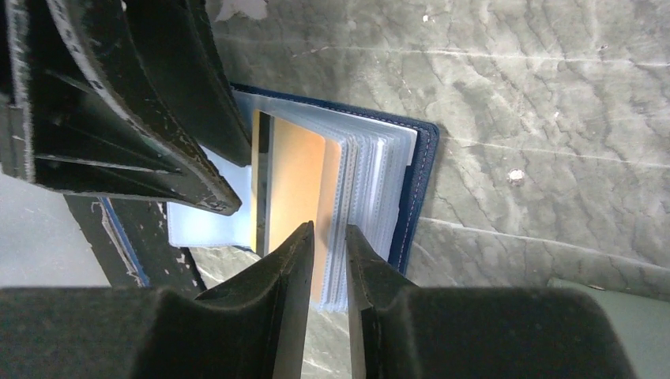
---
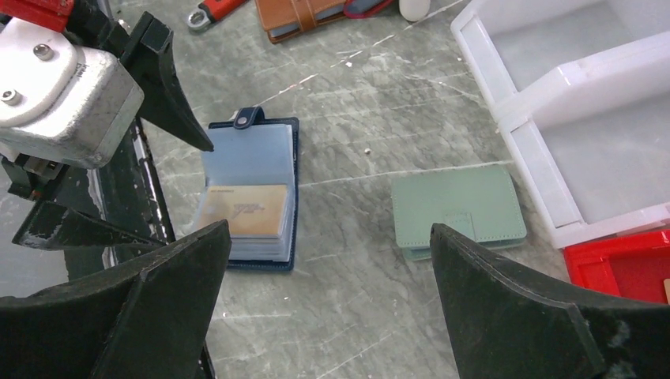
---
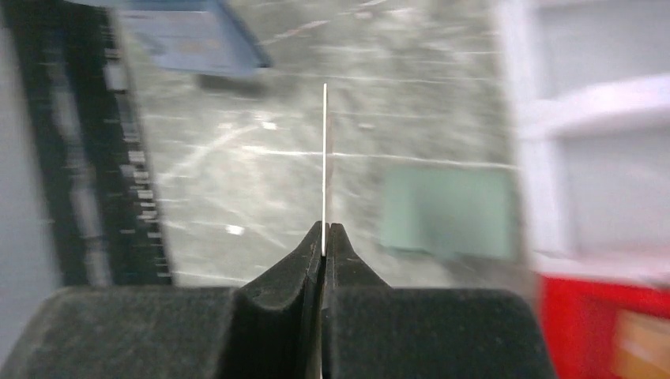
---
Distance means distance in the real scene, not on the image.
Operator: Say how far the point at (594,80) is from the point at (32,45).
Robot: about 57.6 cm
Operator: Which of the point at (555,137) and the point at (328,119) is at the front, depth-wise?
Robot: the point at (555,137)
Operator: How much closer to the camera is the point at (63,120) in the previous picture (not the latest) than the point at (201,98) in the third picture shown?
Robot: 23.1 cm
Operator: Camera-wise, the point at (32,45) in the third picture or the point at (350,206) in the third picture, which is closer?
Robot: the point at (350,206) in the third picture
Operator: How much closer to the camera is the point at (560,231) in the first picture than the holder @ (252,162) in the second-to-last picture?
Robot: 20.5 cm
